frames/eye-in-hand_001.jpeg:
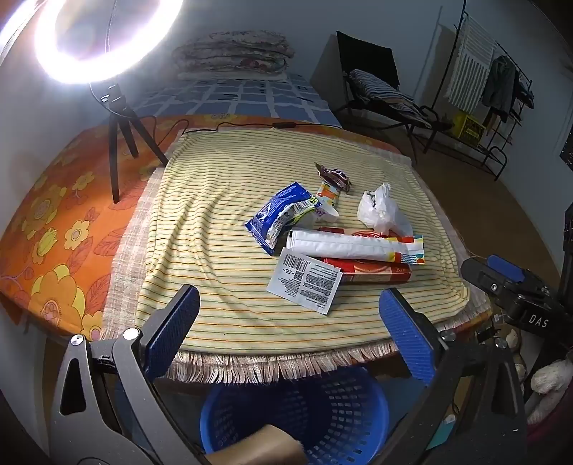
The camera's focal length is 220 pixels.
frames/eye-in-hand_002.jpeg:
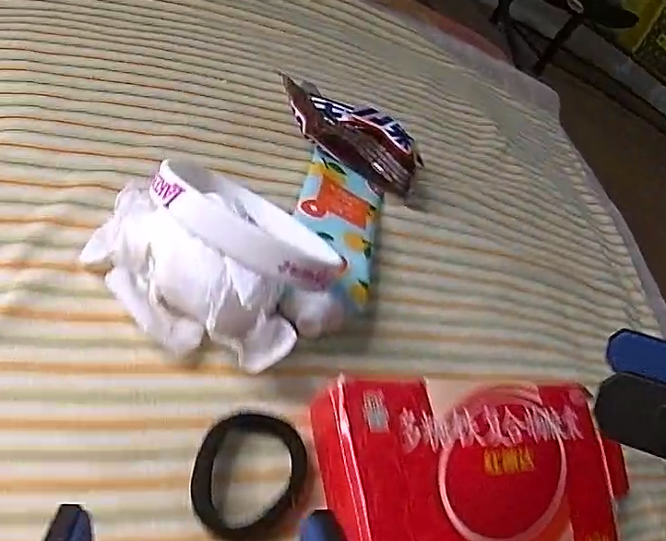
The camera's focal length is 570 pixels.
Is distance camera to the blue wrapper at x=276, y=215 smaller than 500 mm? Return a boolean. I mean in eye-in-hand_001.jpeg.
true
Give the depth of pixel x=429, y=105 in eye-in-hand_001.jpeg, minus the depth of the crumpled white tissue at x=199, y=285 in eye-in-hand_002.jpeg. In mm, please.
1522
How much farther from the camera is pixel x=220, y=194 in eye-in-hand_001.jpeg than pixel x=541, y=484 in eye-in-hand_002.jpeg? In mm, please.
147
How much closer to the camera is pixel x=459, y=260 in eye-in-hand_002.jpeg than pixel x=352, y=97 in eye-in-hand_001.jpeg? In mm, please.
982
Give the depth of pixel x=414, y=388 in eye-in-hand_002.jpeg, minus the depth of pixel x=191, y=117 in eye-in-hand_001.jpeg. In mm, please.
-379
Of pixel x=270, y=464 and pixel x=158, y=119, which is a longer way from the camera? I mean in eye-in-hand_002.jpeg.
pixel x=158, y=119
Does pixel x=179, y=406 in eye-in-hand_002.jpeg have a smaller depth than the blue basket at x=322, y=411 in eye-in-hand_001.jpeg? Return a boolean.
true
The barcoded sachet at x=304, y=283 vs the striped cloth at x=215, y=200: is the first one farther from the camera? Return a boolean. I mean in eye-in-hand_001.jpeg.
false
